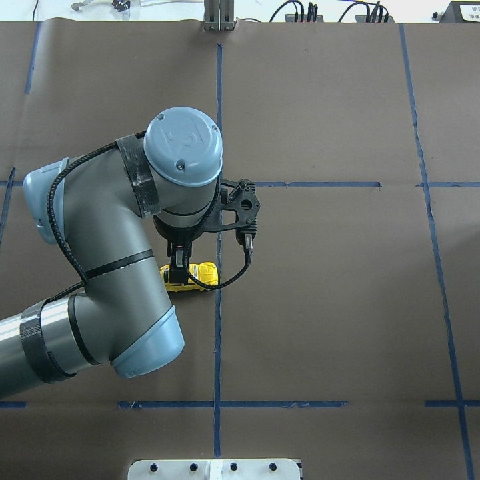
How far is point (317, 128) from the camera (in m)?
0.942
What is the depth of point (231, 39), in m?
1.022
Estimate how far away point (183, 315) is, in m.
0.808
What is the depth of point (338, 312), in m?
0.814
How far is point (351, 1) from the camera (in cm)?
117.8
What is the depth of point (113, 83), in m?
0.979
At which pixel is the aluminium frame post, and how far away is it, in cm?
(218, 15), 99.2 cm
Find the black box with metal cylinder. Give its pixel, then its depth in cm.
(473, 11), 109.8 cm
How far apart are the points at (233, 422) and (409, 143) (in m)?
0.632
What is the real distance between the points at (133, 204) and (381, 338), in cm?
53.2
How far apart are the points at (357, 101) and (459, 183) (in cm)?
26.3
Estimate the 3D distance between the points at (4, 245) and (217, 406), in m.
0.479
